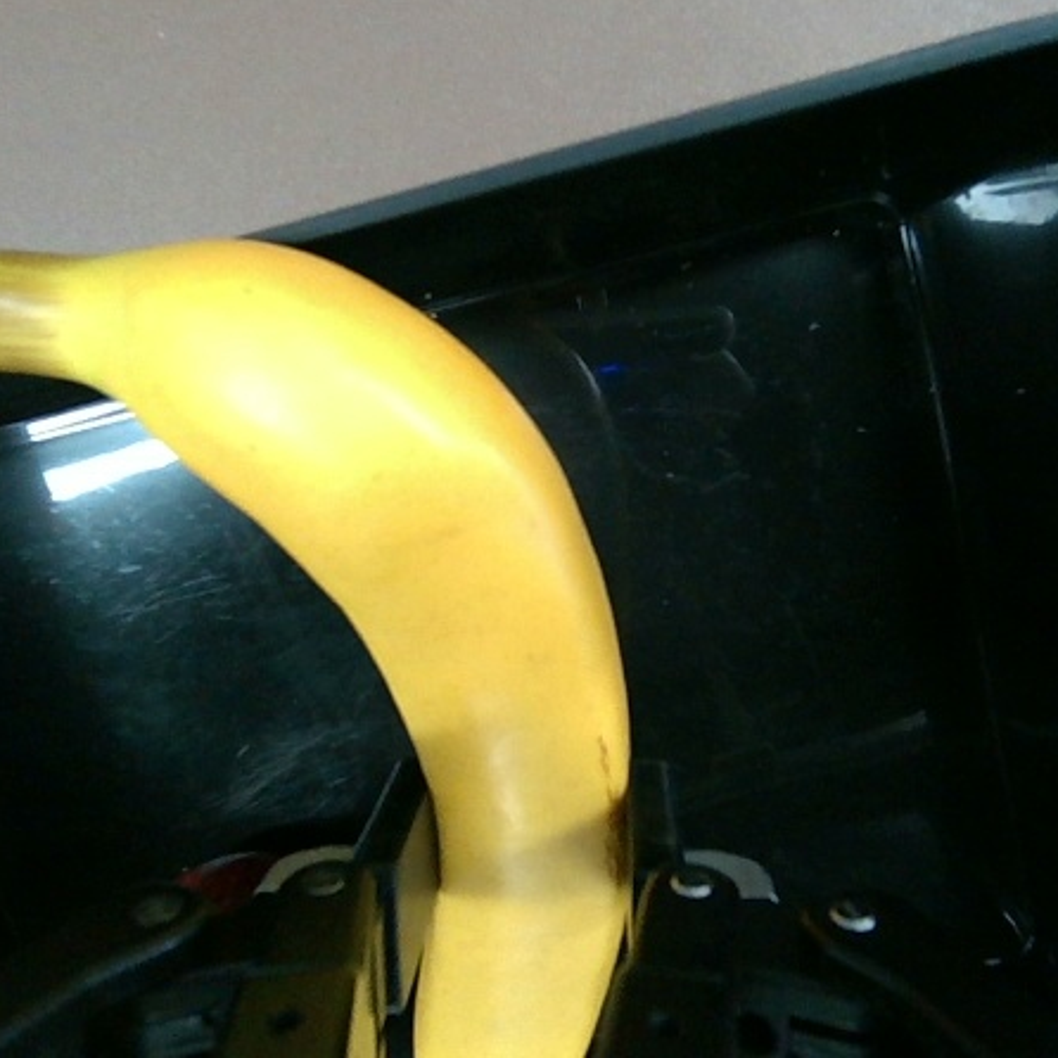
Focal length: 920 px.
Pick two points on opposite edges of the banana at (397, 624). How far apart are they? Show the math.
True size ≈ 12.7 cm
Edge pixels: (141, 252), (618, 946)
Apparent size = √((618 - 141)² + (946 - 252)²) = 842 px
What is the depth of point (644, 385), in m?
0.24
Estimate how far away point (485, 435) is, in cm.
12.3
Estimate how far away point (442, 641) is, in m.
0.13
